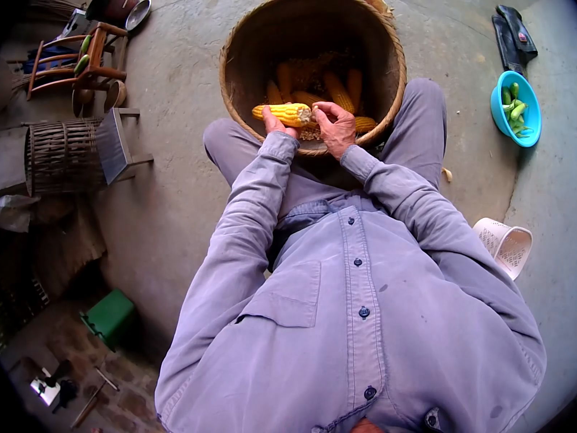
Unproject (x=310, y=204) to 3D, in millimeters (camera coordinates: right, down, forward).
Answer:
(46, -25, 474)

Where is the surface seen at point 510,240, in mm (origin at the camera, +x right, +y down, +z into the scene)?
(1104, 145, 681)

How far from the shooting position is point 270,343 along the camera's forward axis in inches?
7.17

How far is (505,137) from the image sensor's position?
0.65 meters

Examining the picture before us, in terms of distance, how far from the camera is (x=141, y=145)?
1.06m

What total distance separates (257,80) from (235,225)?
59.8 cm

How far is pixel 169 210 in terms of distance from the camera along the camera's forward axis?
1.15 m

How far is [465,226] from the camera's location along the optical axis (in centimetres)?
26.6

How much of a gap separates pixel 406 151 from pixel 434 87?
0.17 meters

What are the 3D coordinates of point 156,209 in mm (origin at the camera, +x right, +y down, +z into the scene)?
(-790, -31, 1164)

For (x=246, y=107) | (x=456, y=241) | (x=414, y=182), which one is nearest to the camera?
(x=456, y=241)

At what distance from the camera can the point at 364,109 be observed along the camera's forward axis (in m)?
0.77

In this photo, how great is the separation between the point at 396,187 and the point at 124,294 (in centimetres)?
244.4

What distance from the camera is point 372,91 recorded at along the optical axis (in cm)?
69.1

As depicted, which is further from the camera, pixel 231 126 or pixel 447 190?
pixel 447 190

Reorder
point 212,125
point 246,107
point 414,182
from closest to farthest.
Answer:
1. point 414,182
2. point 212,125
3. point 246,107

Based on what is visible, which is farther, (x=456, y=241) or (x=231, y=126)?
(x=231, y=126)

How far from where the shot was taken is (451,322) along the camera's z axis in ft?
0.48

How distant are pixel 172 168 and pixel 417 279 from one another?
1.17 meters

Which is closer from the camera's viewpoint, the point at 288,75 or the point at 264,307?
the point at 264,307

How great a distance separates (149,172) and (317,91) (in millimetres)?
1004

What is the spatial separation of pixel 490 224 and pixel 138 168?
6.321ft

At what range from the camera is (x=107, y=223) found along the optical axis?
135.4 cm
